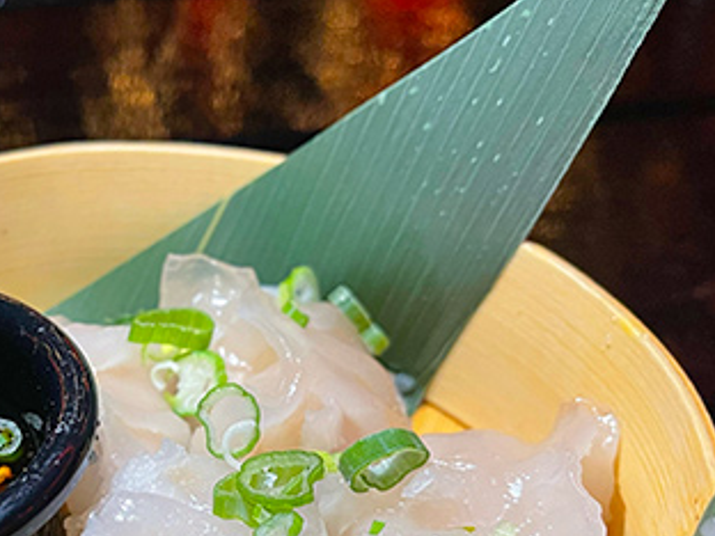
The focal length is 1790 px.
**Question:** Tell me the distance from the viewpoint to the sliced green onion at x=280, y=479. Tell me briefly.
**Answer:** About 24.1 centimetres.

